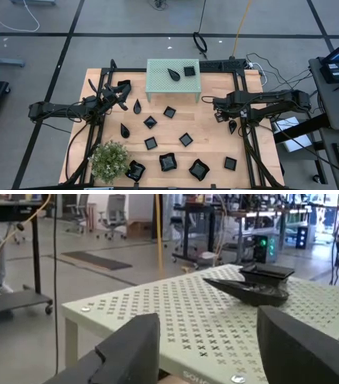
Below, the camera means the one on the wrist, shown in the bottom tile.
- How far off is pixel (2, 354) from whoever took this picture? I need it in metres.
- About 2.170 m.
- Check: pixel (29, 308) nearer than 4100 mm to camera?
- Yes.
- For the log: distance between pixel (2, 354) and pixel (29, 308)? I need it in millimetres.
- About 764 mm.
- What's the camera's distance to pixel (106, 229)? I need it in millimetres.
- About 5610 mm.
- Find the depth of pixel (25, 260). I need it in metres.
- About 3.889 m.
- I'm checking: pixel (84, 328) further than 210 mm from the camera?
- Yes.
